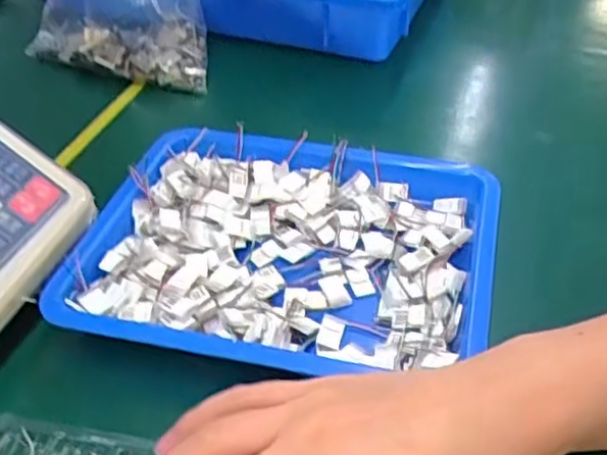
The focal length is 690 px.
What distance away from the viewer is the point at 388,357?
326 millimetres

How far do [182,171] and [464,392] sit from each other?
0.24m

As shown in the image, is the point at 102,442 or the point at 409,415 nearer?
the point at 409,415

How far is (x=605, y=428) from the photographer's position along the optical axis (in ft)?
0.85

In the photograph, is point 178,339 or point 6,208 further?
point 6,208

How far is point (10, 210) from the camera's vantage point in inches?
14.20

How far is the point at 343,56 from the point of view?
576 mm

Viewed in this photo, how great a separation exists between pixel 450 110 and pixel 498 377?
37.5 centimetres

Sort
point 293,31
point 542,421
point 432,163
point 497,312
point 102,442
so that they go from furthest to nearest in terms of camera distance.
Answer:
point 497,312 > point 293,31 > point 432,163 > point 102,442 > point 542,421

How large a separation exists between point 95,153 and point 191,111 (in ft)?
0.30

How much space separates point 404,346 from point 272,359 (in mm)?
65

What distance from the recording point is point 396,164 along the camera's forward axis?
0.42m

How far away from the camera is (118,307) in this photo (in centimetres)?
34.7

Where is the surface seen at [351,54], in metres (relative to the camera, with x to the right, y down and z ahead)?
(0.040, -0.144, 0.573)

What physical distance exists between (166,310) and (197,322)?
0.02 m

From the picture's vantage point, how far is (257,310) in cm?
34.9

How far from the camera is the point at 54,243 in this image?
1.221 feet

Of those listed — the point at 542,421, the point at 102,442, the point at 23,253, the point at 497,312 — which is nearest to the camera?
the point at 542,421

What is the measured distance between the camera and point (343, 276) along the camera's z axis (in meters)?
0.38

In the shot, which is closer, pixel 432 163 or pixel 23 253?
pixel 23 253

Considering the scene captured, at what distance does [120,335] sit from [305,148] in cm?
17.1

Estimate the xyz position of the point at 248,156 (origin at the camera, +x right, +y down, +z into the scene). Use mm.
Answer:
(-35, -46, 449)

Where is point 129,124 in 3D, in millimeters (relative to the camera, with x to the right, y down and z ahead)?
(-141, -83, 564)
